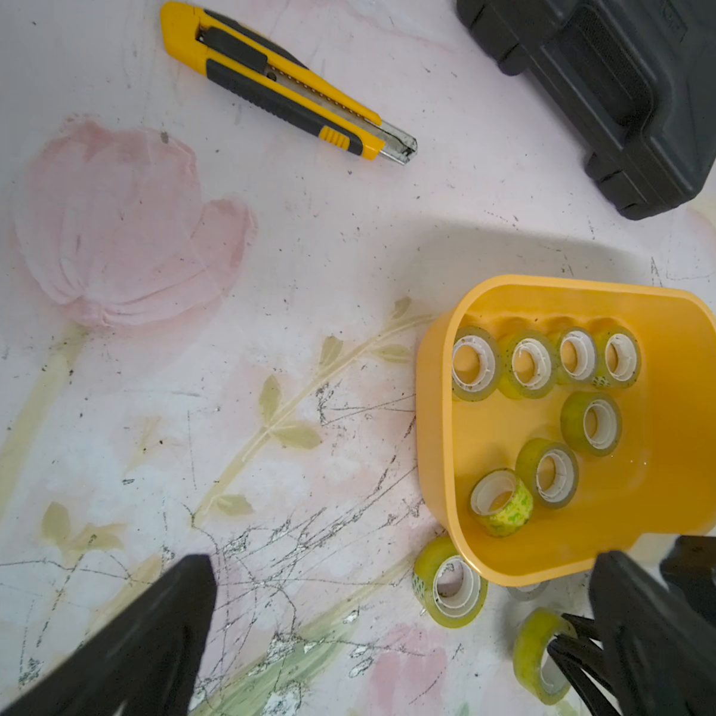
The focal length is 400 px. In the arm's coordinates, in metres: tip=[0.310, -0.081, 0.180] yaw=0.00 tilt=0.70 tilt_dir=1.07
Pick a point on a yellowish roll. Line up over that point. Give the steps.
Yellowish roll: pixel (500, 498)
Spot straight below the gripper: (304, 475)
Error right in the picture ≈ 0.131 m
Error up in the picture ≈ -0.022 m
Picture right, in the arm's axes = (cos(yaw), sin(yaw)) = (cos(0.00), sin(0.00)) = (1.000, 0.000)
Picture up, in the arm's axes = (-sin(yaw), cos(yaw)) = (0.000, 1.000)
Move = error right * picture right + error up * picture up = 0.131 * (1.000, 0.000) + (-0.022) * (0.000, 1.000) = (0.131, -0.022) m
Goal = tip + move = (0.310, -0.081) + (0.131, -0.022) = (0.441, -0.103) m
Length of the move = sqrt(0.131^2 + (-0.022)^2) = 0.133 m
Lined up to begin with (within 0.02 m)? 0.133 >= 0.02, so no
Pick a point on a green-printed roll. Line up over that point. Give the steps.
Green-printed roll: pixel (591, 416)
Spot straight below the gripper: (304, 475)
Error right in the picture ≈ 0.224 m
Error up in the picture ≈ 0.030 m
Picture right, in the arm's axes = (cos(yaw), sin(yaw)) = (cos(0.00), sin(0.00)) = (1.000, 0.000)
Picture up, in the arm's axes = (-sin(yaw), cos(yaw)) = (0.000, 1.000)
Move = error right * picture right + error up * picture up = 0.224 * (1.000, 0.000) + 0.030 * (0.000, 1.000) = (0.224, 0.030) m
Goal = tip + move = (0.310, -0.081) + (0.224, 0.030) = (0.534, -0.051) m
Length of the move = sqrt(0.224^2 + 0.030^2) = 0.226 m
Lined up to begin with (within 0.02 m)? 0.226 >= 0.02, so no
